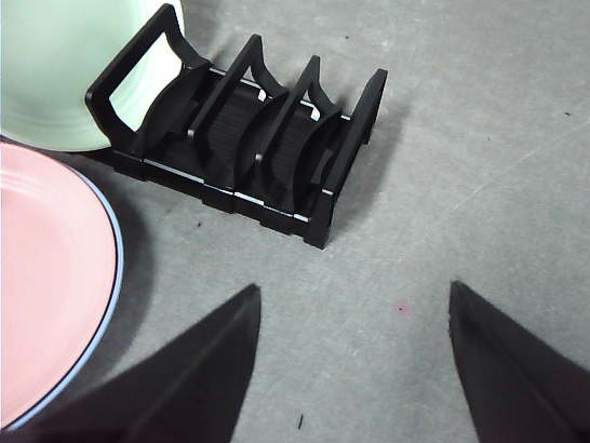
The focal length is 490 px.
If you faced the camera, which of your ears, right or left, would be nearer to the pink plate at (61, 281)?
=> right
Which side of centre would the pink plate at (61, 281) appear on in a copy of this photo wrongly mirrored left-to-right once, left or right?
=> right
